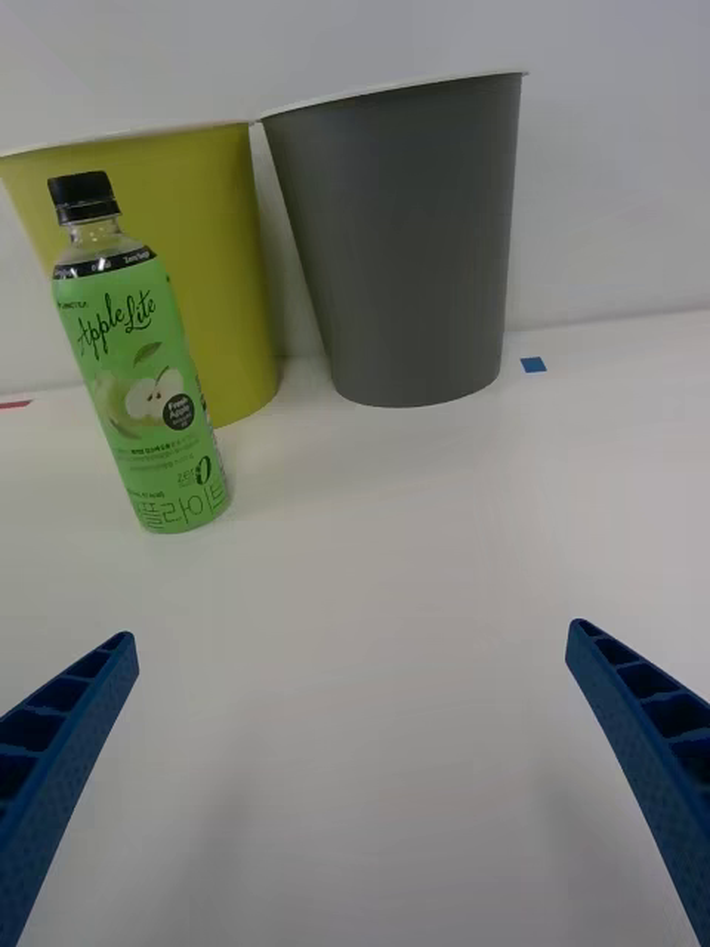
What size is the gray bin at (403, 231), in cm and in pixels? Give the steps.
Physical size: about 22.8 cm
Edge pixels: (391, 89), (449, 399)
Apparent size = sqrt((449 - 391)^2 + (399 - 89)^2) = 315 px
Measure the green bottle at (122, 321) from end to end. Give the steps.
Physical size: about 20.4 cm
Edge pixels: (74, 175), (191, 528)
Apparent size = sqrt((191 - 74)^2 + (528 - 175)^2) = 372 px
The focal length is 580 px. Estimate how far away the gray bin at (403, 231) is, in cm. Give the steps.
Depth = focal length * physical size / apparent size = 580 * 22.8 / 315 = 42.0 cm
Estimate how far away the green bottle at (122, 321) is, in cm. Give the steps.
Depth = focal length * physical size / apparent size = 580 * 20.4 / 372 = 31.8 cm
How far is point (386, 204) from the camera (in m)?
0.400
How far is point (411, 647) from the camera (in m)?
0.264
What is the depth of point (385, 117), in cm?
36.5
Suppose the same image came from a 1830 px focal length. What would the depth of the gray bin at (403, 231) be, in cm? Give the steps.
Depth = focal length * physical size / apparent size = 1830 * 22.8 / 315 = 132.5 cm
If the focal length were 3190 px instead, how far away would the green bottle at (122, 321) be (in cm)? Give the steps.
Depth = focal length * physical size / apparent size = 3190 * 20.4 / 372 = 174.9 cm
